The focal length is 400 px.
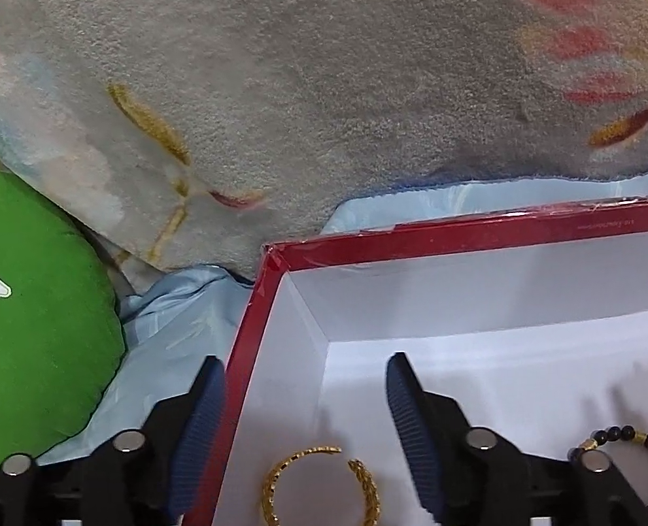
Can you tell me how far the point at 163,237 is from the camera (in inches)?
12.29

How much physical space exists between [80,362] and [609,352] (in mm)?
374

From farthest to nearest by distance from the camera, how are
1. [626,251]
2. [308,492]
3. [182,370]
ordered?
1. [182,370]
2. [308,492]
3. [626,251]

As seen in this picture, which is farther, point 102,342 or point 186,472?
point 102,342

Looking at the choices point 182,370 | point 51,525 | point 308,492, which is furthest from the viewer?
point 182,370

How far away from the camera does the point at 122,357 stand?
317 millimetres

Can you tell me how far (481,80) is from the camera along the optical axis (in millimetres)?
184

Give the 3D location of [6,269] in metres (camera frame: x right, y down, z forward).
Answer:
(-0.259, 0.006, 0.255)

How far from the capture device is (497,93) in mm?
188

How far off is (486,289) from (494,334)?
4.2 cm

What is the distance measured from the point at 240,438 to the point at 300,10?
193 mm

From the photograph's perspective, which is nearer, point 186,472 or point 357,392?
point 186,472

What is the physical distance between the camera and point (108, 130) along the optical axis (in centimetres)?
22.7

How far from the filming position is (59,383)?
26.1cm

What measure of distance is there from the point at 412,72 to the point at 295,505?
0.764ft

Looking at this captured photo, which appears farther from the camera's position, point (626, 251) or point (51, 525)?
point (626, 251)

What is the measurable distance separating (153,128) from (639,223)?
27.2 centimetres

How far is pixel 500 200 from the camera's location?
22.7 centimetres

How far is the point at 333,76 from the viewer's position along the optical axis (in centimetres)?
19.5

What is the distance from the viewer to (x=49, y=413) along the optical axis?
25.3cm

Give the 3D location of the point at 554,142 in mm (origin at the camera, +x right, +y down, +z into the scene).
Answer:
(139, -71, 205)

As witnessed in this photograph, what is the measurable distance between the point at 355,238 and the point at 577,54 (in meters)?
0.152

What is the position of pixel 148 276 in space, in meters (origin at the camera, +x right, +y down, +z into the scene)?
(-0.167, 0.013, 0.356)
